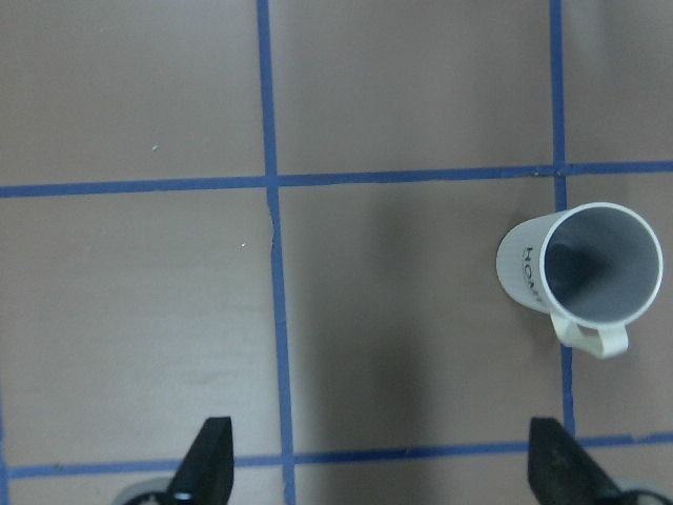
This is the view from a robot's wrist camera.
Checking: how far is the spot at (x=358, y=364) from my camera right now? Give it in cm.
42.7
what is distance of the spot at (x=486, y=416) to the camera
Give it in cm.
42.9
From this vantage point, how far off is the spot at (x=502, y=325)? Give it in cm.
42.9
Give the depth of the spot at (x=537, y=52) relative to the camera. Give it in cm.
42.7
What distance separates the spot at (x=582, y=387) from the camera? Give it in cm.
43.0
